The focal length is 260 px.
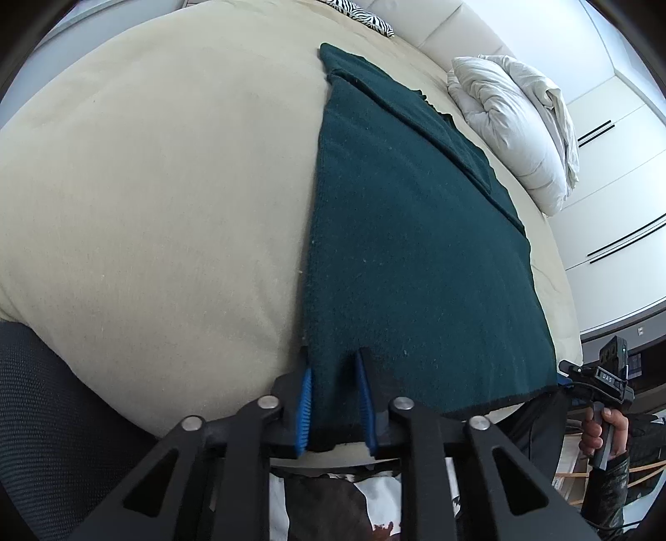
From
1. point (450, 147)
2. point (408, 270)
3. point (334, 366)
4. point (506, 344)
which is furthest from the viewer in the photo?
point (450, 147)

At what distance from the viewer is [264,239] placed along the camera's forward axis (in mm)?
122

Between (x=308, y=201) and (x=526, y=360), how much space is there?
314 mm

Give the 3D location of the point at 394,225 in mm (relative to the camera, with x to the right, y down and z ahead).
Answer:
(44, -45, 177)

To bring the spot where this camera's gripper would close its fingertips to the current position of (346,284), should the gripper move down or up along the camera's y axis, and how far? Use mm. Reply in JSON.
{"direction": "up", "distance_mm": 36}

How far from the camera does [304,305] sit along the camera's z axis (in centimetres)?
12.2

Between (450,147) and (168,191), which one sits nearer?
(168,191)

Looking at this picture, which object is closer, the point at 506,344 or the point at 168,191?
the point at 168,191

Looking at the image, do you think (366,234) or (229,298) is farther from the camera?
(366,234)

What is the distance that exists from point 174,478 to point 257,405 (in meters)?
0.038

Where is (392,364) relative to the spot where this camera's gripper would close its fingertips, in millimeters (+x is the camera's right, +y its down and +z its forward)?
(34, 10, 8)

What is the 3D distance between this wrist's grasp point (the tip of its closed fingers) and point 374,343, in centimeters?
2.4

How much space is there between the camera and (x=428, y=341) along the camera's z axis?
16.3cm

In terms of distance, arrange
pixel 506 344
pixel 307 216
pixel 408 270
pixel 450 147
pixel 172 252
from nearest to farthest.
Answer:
pixel 172 252, pixel 307 216, pixel 408 270, pixel 506 344, pixel 450 147

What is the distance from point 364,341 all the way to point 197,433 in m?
0.096

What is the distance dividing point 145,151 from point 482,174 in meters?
0.483

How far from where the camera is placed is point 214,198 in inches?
4.45

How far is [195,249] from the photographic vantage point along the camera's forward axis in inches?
4.00

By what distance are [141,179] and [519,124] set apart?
34.70 inches

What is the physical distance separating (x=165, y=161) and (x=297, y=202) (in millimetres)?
81

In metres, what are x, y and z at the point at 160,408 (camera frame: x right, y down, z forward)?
(-0.069, 0.048, 0.076)

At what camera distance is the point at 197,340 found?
0.092 metres

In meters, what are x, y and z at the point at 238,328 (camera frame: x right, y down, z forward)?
(-0.041, 0.017, 0.103)

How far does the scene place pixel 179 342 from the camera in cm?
8.8

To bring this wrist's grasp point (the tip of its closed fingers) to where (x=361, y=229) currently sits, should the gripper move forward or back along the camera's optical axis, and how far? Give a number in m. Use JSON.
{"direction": "forward", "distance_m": 0.029}

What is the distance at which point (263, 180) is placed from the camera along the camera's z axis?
5.20 inches

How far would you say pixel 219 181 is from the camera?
117 millimetres
